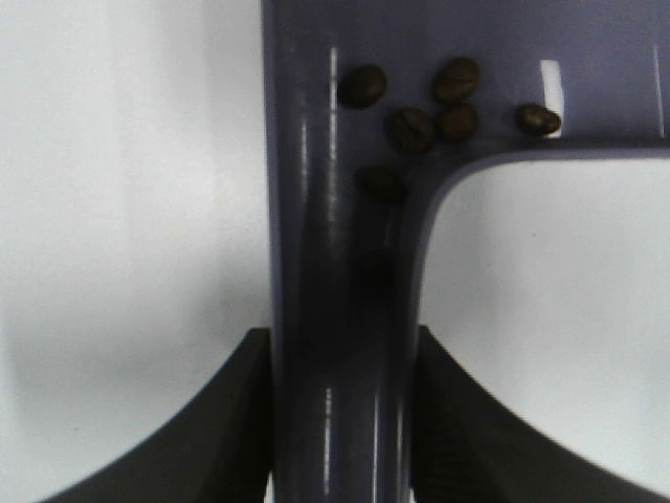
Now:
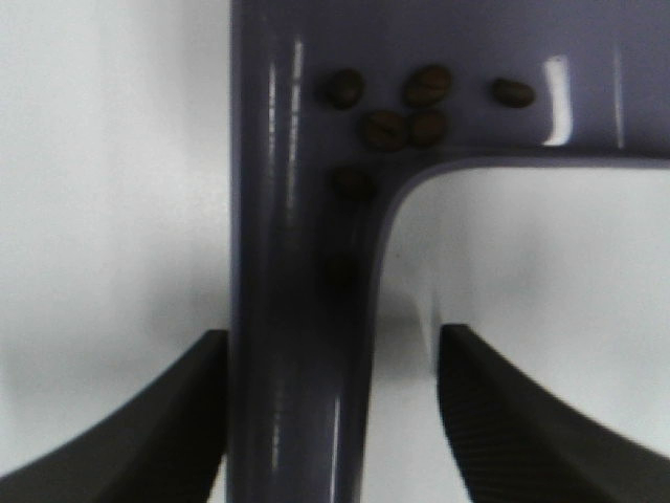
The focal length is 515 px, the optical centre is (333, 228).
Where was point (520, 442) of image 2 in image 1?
on the gripper
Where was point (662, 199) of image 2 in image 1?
out of view
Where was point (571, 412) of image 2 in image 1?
on the gripper
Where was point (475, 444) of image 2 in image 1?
on the gripper
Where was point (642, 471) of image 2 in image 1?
on the gripper
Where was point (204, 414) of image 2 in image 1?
on the gripper
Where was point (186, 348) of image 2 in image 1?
on the gripper
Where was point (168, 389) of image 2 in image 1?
on the gripper
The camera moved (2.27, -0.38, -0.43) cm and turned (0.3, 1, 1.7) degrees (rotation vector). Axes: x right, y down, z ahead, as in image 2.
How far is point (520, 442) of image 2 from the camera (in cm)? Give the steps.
In image 1: it moves with the camera, so can't triangulate
Estimated depth ≈ 9.3 cm
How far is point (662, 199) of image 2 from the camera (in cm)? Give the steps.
In image 1: out of view, so can't triangulate
Estimated depth ≈ 12.8 cm
